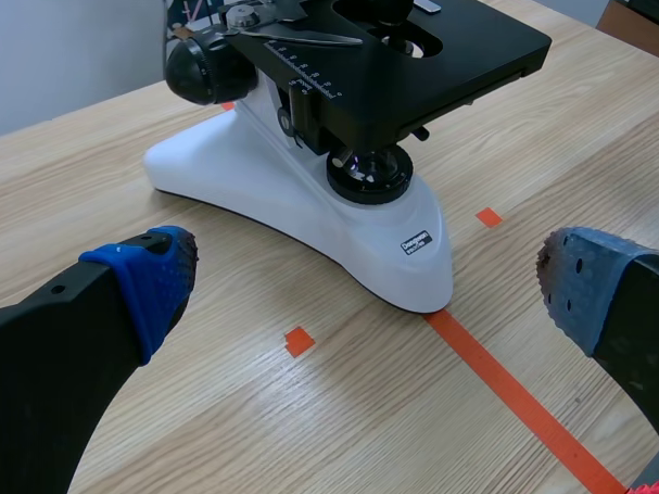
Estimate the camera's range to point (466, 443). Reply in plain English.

27.7 centimeters or so.

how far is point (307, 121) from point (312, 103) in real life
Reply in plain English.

Best guess: 1.0 centimeters.

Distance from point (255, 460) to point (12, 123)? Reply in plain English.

Somewhere around 108.5 centimeters.

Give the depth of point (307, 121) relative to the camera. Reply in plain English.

About 22.9 centimeters.

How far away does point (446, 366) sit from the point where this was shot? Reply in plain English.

30.9 centimeters, roughly.

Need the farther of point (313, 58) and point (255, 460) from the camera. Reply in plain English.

It's point (255, 460).

